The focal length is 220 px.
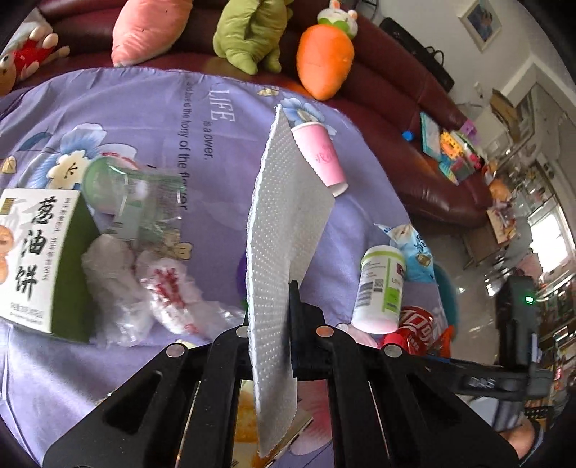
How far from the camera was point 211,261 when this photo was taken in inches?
7.39

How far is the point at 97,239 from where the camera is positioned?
11.4 centimetres

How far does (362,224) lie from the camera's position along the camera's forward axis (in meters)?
0.293

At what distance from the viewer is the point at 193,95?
0.960ft

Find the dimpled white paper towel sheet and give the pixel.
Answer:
[284,230]

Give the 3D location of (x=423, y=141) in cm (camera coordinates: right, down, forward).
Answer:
(87.4, -56.9, 106.9)

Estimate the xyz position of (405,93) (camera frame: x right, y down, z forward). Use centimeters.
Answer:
(73.5, -83.1, 95.7)

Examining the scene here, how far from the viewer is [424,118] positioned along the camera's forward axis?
1059 millimetres

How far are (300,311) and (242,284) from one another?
4.26 inches

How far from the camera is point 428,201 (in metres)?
0.774

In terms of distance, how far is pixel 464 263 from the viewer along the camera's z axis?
1632 millimetres

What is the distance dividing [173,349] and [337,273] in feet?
0.666

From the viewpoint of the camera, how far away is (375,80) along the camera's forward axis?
0.850m

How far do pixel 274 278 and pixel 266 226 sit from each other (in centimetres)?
2.1

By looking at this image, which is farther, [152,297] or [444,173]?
[444,173]

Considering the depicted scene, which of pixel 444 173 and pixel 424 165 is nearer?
pixel 424 165

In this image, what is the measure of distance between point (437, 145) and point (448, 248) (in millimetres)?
965

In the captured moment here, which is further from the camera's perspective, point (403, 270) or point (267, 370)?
point (403, 270)

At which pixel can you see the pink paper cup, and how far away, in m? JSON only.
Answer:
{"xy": [322, 158], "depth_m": 0.247}
